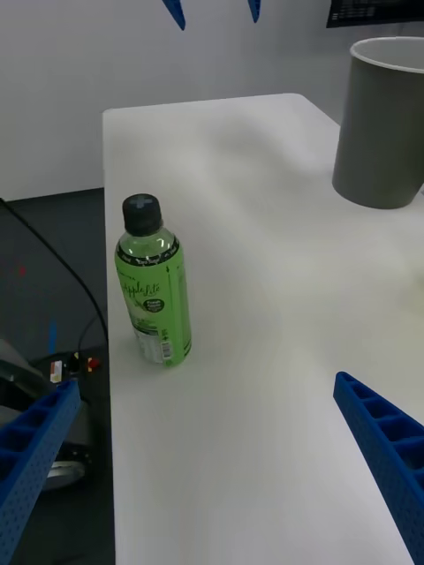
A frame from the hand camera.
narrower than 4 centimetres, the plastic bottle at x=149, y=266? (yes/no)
no
